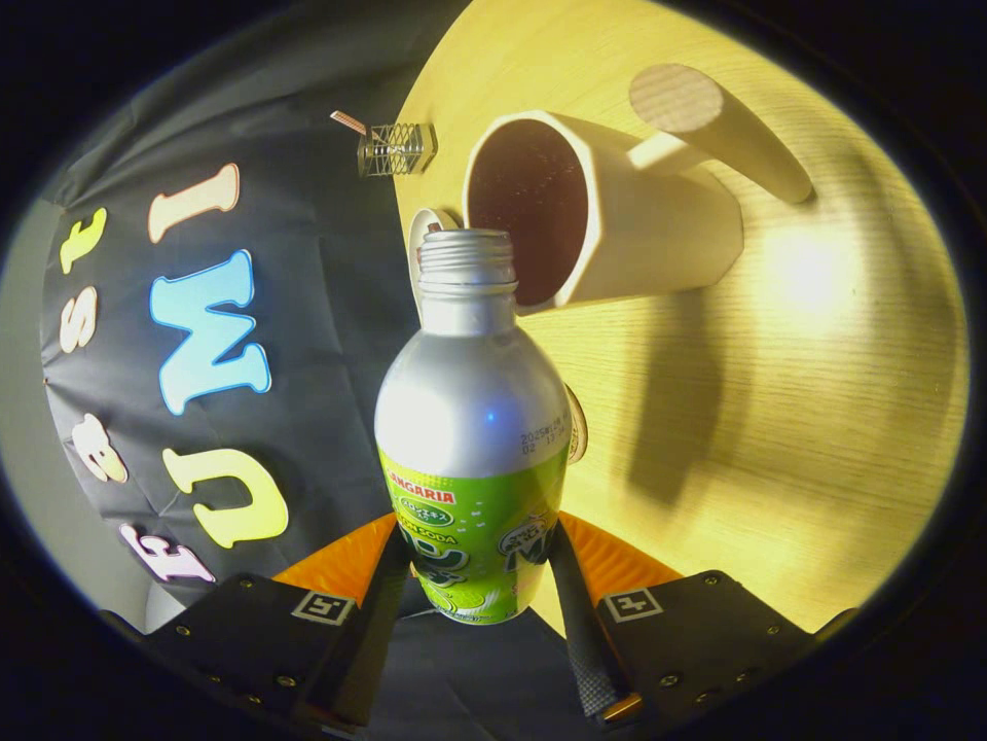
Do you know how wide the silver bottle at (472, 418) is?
approx. 5.6 centimetres
